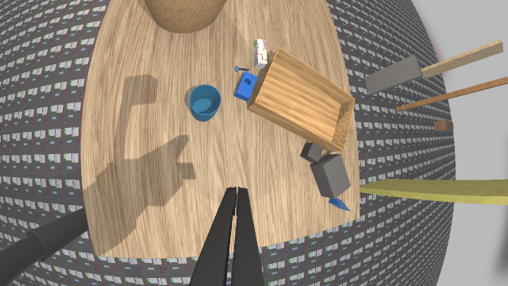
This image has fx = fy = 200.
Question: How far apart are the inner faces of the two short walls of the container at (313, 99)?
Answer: 25.3 cm

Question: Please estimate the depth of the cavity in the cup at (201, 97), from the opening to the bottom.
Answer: 7.5 cm

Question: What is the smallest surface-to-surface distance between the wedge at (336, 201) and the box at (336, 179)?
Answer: 1.7 cm

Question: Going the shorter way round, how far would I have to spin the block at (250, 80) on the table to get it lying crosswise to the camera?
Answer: 70 deg

